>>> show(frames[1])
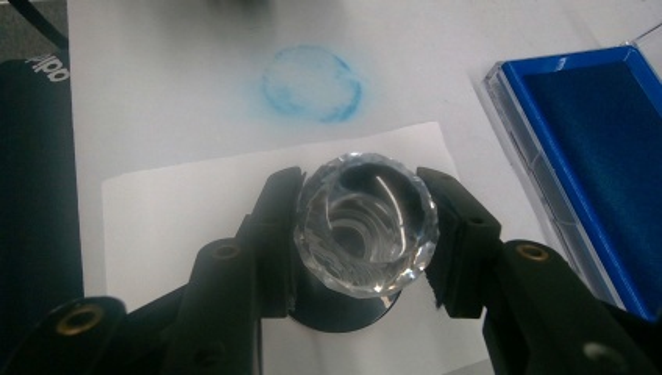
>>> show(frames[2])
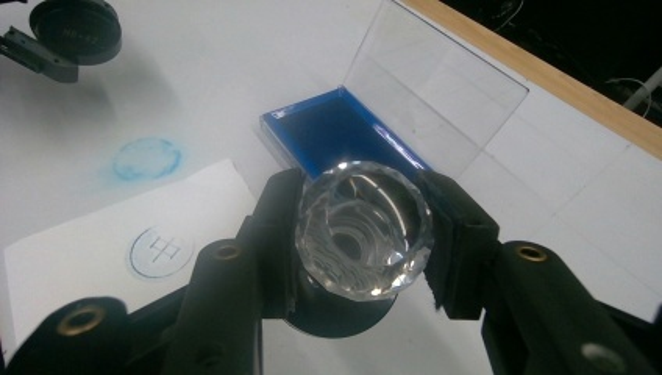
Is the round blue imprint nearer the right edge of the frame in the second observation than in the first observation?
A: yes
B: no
B
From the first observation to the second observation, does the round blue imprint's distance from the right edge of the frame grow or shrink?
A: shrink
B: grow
B
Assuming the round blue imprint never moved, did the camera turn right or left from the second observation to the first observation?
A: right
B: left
B
